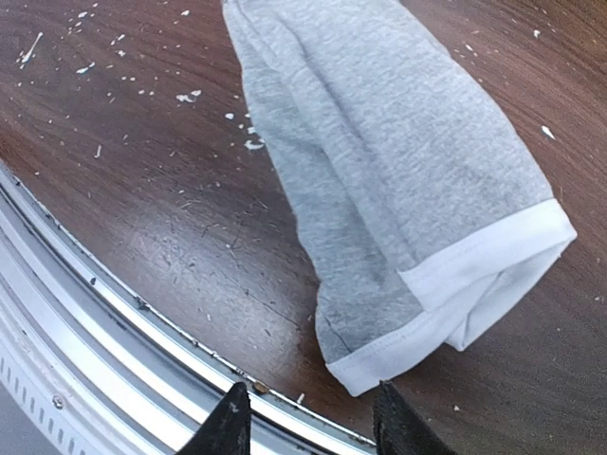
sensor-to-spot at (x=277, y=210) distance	146 mm
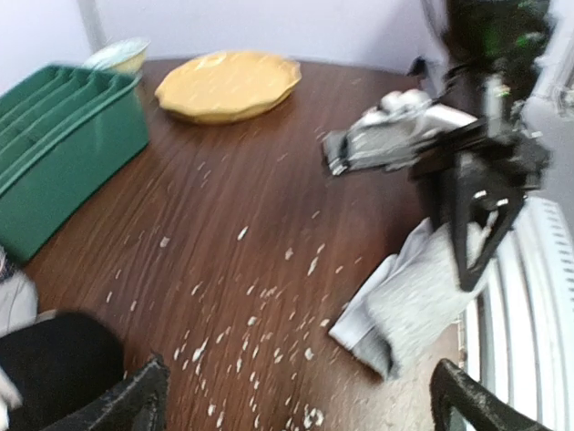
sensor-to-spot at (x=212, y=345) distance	194 mm
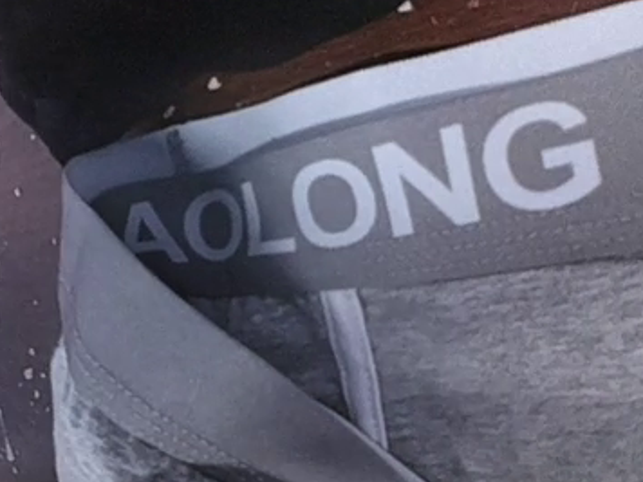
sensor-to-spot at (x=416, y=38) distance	112 mm
